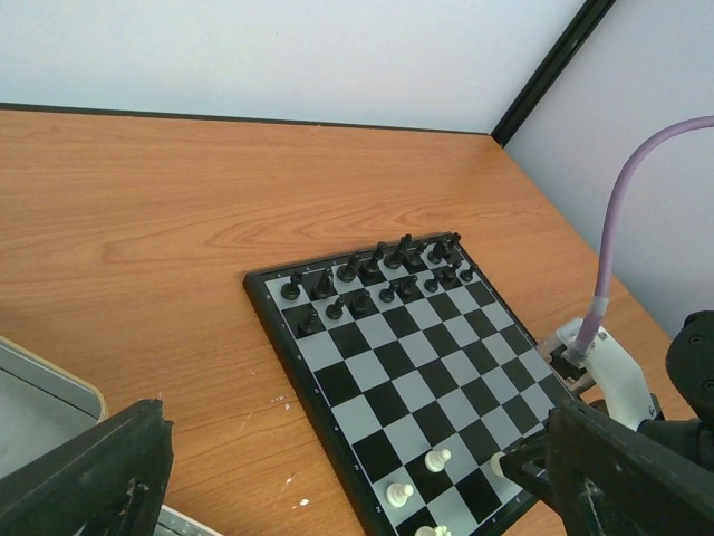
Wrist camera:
Operator: left or right for the white pawn at (435,458)
Robot: right
Operator: In which direction and by how much should the end effector translate sideways to align with the board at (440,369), in cm? Number only. Positive means right.
Robot: 7.7
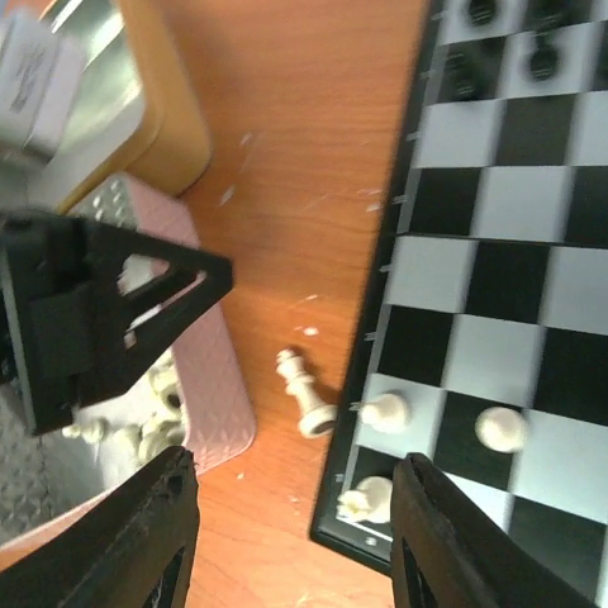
Operator: left or right for the board at (533,285)
Robot: right
Operator: In which direction and by how much should the end effector translate sideways to align with the white pawn at (319,414), in cm? Number only. Use signs: + is right.
Robot: 1.0
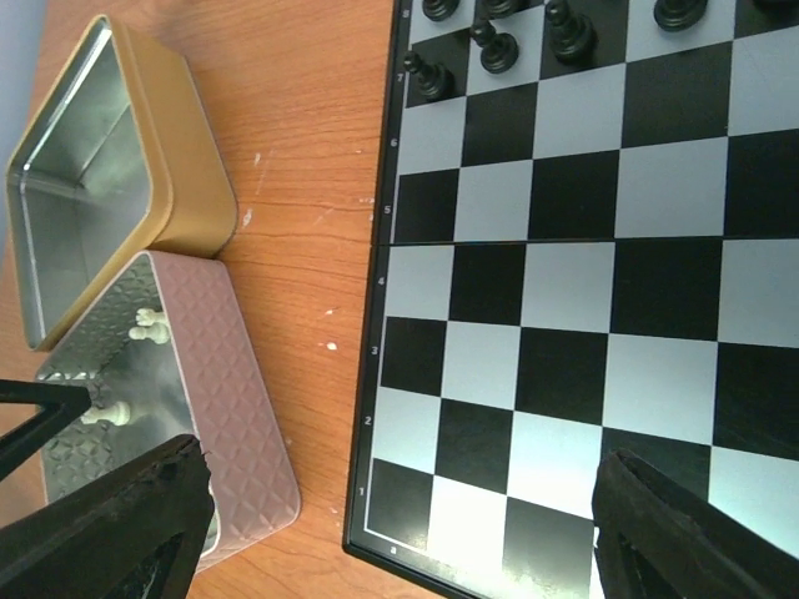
Operator: left or right for the board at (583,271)
Robot: right
